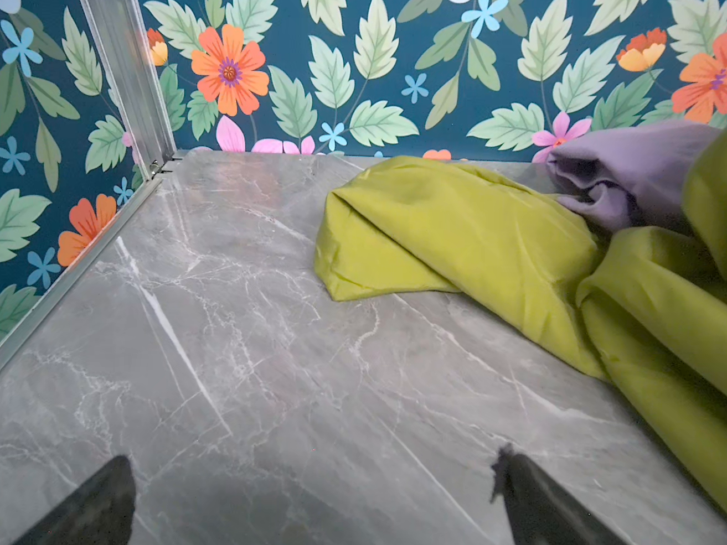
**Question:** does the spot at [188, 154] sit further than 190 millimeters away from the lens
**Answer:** yes

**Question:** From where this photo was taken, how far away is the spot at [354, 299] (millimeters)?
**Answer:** Around 259 millimeters.

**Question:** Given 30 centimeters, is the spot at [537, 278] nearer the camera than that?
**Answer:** yes

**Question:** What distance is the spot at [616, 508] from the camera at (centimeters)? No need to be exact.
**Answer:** 18 centimeters or so.

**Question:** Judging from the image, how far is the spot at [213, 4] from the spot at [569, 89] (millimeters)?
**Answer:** The distance is about 377 millimeters.

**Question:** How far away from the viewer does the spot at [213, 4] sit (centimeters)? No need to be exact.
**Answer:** 36 centimeters.

